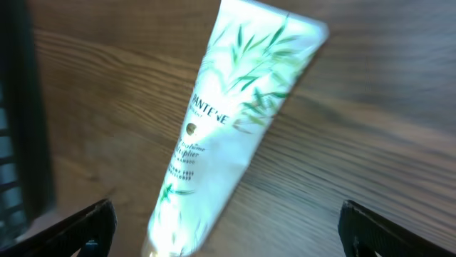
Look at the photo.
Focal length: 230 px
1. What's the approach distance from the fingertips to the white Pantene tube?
6.6 centimetres
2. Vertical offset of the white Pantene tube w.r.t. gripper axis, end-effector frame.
up 6.2 centimetres
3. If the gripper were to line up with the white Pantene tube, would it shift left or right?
right
